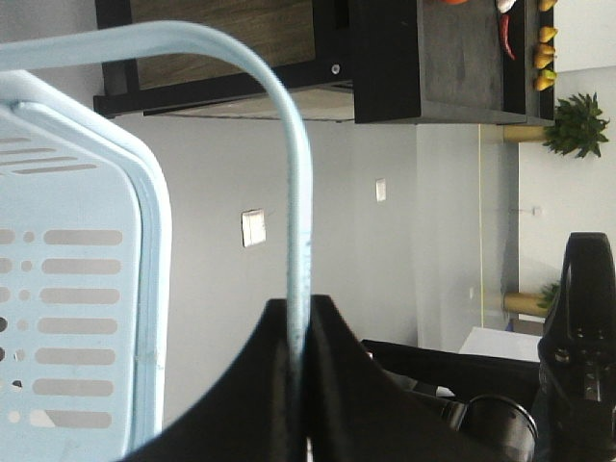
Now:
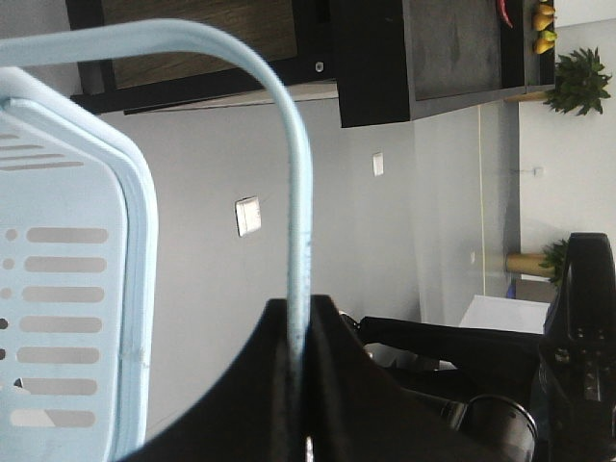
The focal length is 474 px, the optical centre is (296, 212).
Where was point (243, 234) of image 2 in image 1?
[247, 245]
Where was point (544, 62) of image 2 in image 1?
[544, 98]
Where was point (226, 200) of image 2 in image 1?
[233, 211]
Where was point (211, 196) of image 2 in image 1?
[219, 205]
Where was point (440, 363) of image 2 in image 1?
[438, 389]
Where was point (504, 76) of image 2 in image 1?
[506, 104]
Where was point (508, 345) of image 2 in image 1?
[507, 371]
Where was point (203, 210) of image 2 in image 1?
[211, 218]
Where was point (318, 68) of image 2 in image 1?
[334, 71]
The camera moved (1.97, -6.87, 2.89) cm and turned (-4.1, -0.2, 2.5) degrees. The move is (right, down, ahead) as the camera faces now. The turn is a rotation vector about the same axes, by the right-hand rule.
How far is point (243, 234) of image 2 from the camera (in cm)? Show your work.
Same point in image 1: (247, 245)
Lens distortion: small
With the camera's turn undone = (247, 245) rotated by (4.1, 0.2, -2.5) degrees = (250, 213)
Disparity in y = 213 − 234 = -21 px
Pixels from centre = 213 − 212 = 1 px
Depth = (focal length × move down − pixels from centre × move ahead) ÷ disparity = (474 × (-6.87) − 1 × 2.89) ÷ (-21) = (-3256.38 − 2.89) ÷ (-21) = -3259.27 ÷ (-21) = 155.2 cm
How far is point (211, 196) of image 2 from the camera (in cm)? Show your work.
Same point in image 1: (219, 205)
Lens distortion: small
With the camera's turn undone = (219, 205) rotated by (4.1, 0.2, -2.5) degrees = (219, 174)
Disparity in y = 174 − 196 = -22 px
Pixels from centre = 174 − 212 = -38 px
Depth = (focal length × move down − pixels from centre × move ahead) ÷ disparity = (474 × (-6.87) − (-38) × 2.89) ÷ (-22) = (-3256.38 − (-109.82)) ÷ (-22) = -3146.56 ÷ (-22) = 143.0 cm
